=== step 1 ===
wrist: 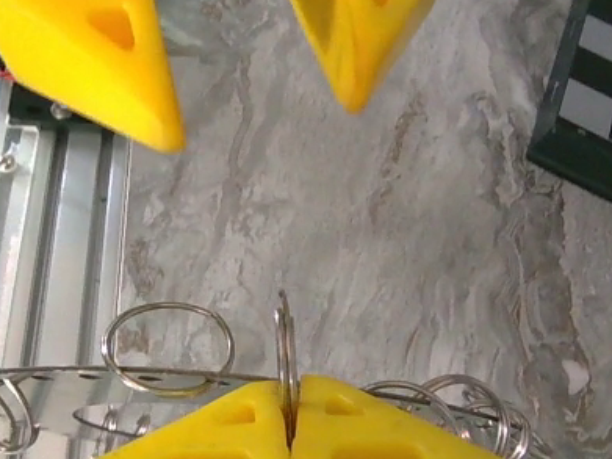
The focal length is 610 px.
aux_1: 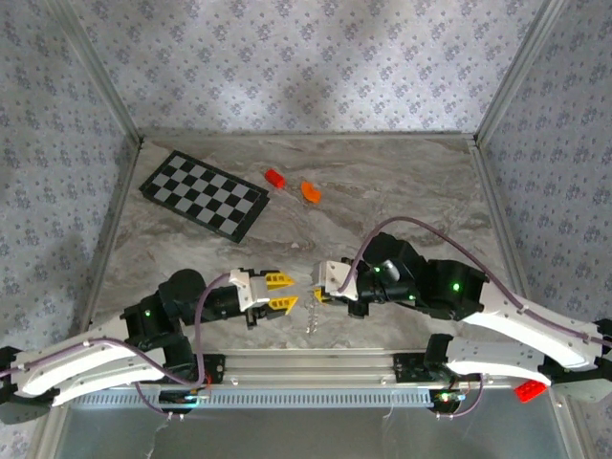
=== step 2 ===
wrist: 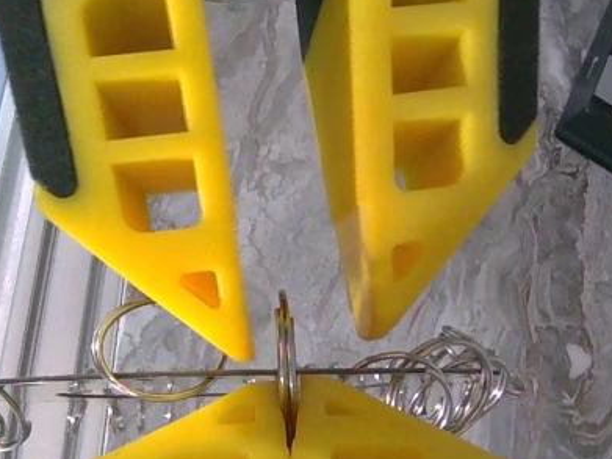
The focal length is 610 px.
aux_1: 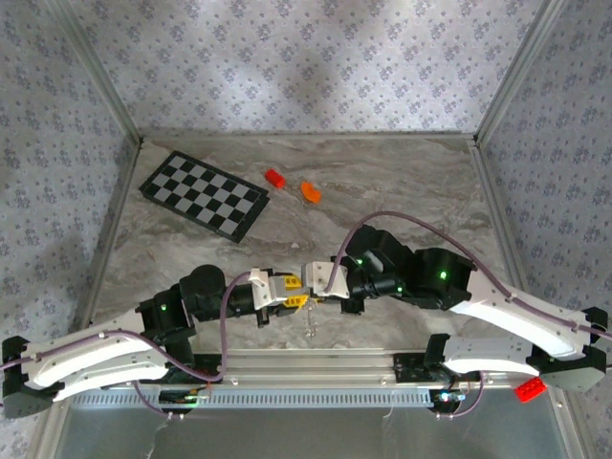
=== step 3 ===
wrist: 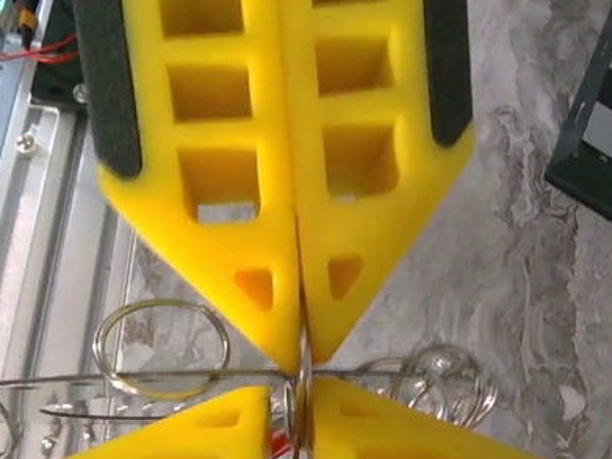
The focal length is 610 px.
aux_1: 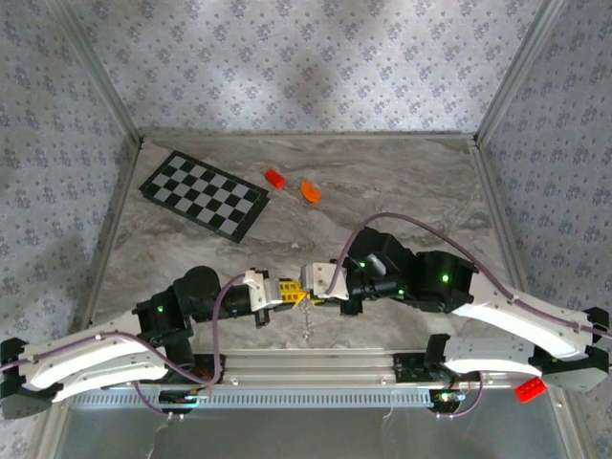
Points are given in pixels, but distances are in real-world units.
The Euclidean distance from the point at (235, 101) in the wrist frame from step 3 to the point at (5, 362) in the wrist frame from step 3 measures 12.2 inches.
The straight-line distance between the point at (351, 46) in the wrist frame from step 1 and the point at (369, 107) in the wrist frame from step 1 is 15.4 inches.
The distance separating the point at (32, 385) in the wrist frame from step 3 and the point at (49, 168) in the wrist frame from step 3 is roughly 5.3 inches.
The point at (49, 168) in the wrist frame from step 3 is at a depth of 15.0 inches.
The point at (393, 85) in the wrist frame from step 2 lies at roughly 3.6 inches from the camera.
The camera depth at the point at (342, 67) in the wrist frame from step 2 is 3.5 inches.
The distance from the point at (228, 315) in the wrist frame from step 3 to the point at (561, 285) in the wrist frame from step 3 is 16.1 inches.
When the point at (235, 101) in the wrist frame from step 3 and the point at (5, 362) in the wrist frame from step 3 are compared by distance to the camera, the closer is the point at (235, 101) in the wrist frame from step 3.
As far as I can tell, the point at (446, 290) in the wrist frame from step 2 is 15.9 inches from the camera.
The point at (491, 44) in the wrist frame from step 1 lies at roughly 20.5 inches from the camera.
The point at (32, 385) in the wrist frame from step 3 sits 13.1 inches from the camera.
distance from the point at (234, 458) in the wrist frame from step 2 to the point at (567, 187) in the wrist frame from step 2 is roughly 16.9 inches
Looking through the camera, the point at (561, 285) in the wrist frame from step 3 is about 17.5 inches away.
